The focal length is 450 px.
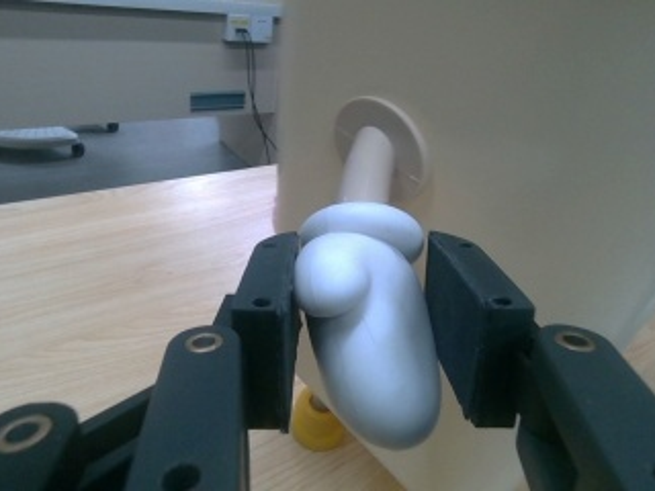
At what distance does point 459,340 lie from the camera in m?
0.084

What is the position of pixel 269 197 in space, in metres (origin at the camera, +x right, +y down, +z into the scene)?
(-0.073, -0.059, 0.549)

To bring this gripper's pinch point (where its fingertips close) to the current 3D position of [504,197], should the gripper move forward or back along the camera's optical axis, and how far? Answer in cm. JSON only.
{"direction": "forward", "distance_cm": 3.7}

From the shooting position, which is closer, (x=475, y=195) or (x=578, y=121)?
(x=578, y=121)

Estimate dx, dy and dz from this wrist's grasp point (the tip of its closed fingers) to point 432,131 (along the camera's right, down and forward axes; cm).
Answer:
(3.1, -4.8, 4.7)

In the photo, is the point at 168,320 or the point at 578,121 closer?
the point at 578,121

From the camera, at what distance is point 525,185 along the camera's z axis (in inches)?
5.70

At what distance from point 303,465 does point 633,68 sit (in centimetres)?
25.2

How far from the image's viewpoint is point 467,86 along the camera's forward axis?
147 millimetres

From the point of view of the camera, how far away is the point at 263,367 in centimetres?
7.6

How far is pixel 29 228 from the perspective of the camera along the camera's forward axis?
42.5 cm

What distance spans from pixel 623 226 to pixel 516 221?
0.098 feet

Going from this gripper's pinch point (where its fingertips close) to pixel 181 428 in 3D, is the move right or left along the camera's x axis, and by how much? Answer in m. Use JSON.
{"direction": "left", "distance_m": 0.024}

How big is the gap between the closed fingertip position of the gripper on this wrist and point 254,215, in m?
0.407

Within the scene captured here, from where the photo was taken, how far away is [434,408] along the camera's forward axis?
3.38 inches

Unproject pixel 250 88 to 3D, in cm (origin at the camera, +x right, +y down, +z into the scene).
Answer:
(-28.1, -57.0, 161.0)

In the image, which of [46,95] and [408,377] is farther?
[46,95]

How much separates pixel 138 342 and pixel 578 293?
0.292 m

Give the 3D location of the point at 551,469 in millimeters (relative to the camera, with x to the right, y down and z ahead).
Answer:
(33, 33, 65)

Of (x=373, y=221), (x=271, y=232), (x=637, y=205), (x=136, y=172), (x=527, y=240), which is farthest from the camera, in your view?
(x=136, y=172)

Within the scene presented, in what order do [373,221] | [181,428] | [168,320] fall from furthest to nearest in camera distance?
[168,320], [373,221], [181,428]

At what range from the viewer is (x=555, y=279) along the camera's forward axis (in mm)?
149

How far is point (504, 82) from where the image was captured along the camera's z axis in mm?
139

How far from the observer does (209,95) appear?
154.0 centimetres

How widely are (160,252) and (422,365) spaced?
1.247 ft

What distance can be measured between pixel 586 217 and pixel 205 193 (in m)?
0.461

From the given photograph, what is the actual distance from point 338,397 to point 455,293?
30mm
